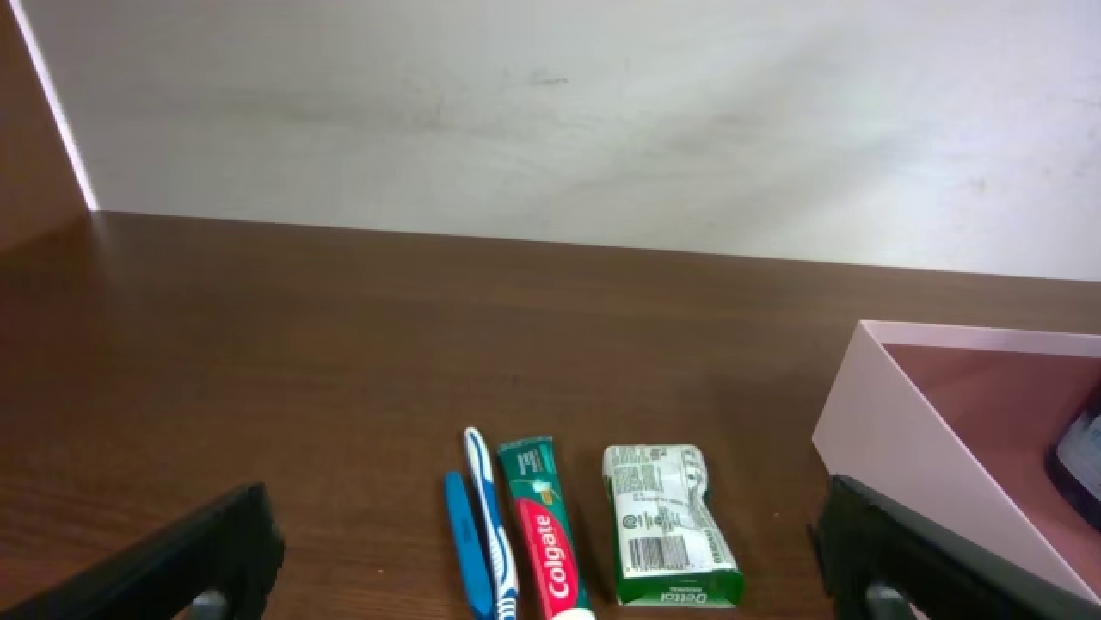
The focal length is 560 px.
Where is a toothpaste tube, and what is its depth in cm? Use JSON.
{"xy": [525, 455], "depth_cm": 32.8}
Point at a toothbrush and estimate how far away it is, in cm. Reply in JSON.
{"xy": [503, 562], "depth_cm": 26.3}
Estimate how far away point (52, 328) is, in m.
0.436
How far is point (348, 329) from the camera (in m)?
0.457
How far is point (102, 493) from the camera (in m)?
0.301
